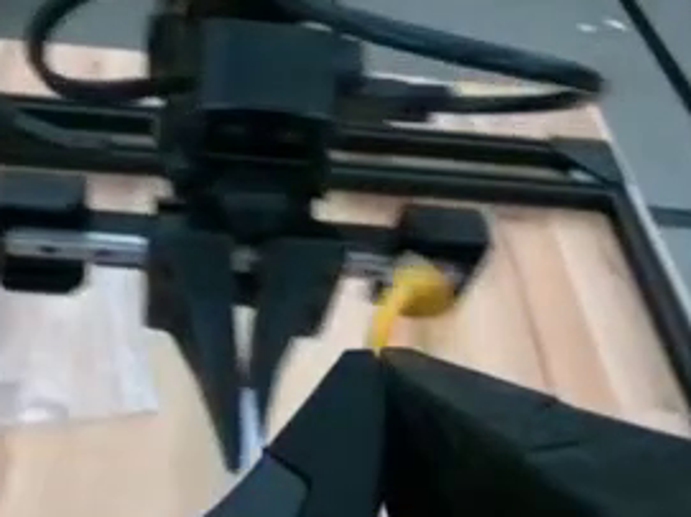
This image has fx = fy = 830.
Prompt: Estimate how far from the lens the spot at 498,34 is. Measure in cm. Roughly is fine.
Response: Its depth is about 244 centimetres.

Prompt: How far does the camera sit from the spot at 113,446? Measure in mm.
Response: The spot at 113,446 sits about 499 millimetres away.

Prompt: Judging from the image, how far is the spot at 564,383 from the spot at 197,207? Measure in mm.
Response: approx 380 millimetres

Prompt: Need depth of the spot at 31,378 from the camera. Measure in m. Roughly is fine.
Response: 0.52 metres or so.

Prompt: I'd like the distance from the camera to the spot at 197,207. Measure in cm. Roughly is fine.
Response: Approximately 30 centimetres.

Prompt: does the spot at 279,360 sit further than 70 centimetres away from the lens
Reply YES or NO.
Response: NO

